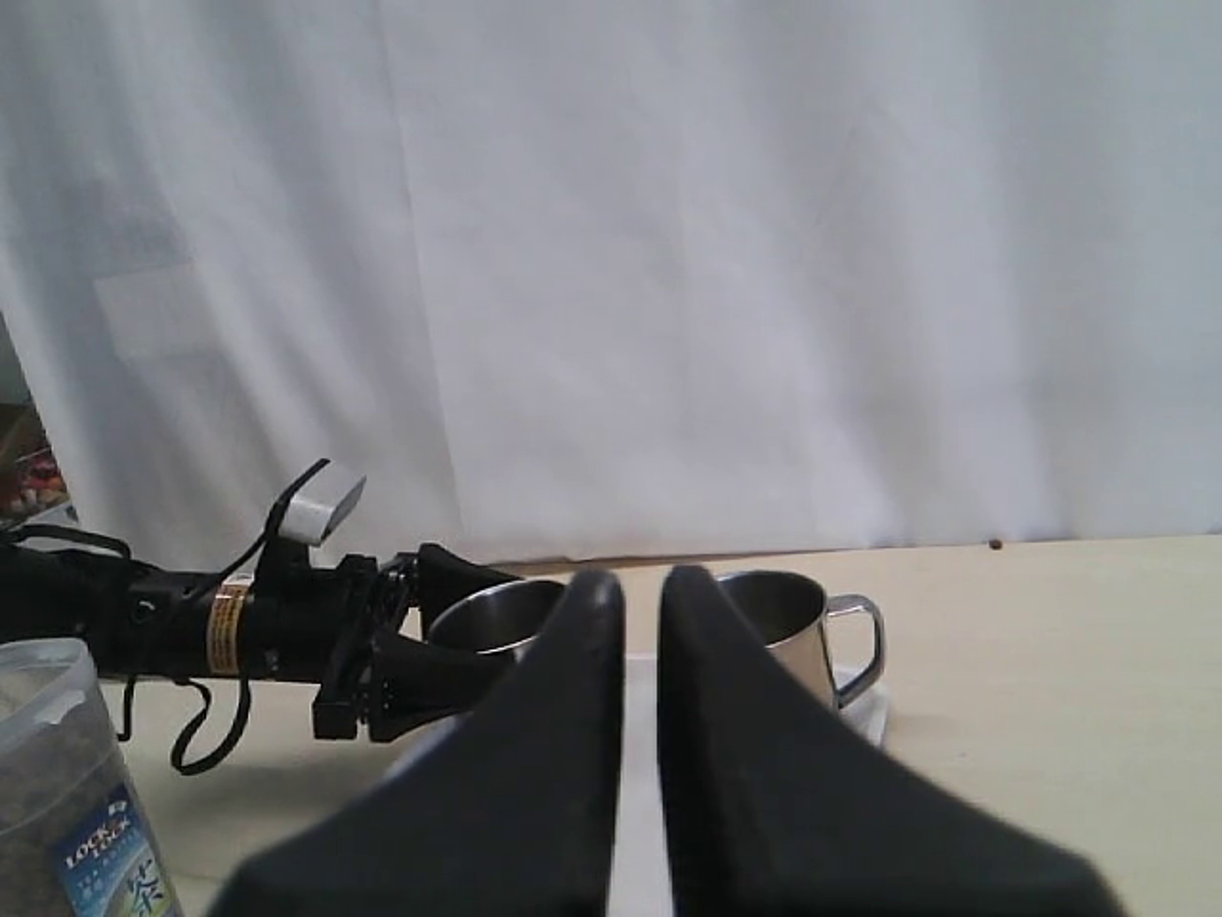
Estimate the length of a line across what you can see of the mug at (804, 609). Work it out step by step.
True size: about 7.8 cm
Opposite edges: (765, 571), (875, 680)
Size in the image = sqrt((875 - 765)^2 + (680 - 571)^2) = 155 px
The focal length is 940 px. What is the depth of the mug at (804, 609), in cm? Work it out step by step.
Distance from the camera = focal length * true size / size in the image = 940 * 7.8 / 155 = 47.3 cm
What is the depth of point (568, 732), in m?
0.08
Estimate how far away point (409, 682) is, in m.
0.43
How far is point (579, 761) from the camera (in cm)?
7.2
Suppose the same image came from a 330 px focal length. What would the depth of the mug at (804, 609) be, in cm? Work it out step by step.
Distance from the camera = focal length * true size / size in the image = 330 * 7.8 / 155 = 16.6 cm
